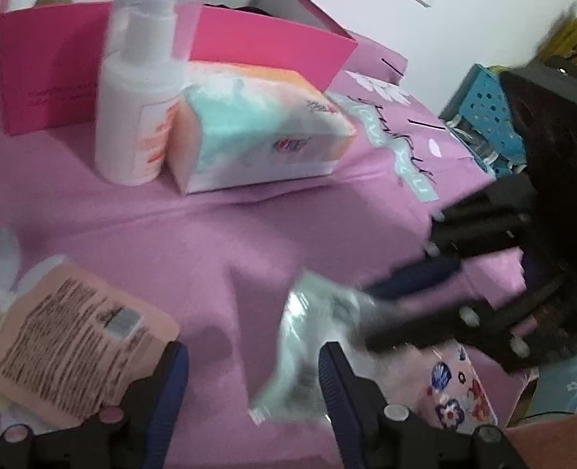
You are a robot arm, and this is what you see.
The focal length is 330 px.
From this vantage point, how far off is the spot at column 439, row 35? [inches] approx. 23.0 inches
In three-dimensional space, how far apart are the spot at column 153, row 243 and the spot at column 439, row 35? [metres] approx. 0.737 metres
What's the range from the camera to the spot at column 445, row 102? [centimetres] approx. 83.7 centimetres
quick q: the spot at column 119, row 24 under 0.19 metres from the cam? yes
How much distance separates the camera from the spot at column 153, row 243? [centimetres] approx. 16.5 centimetres
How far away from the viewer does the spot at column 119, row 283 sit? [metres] approx. 0.143 metres
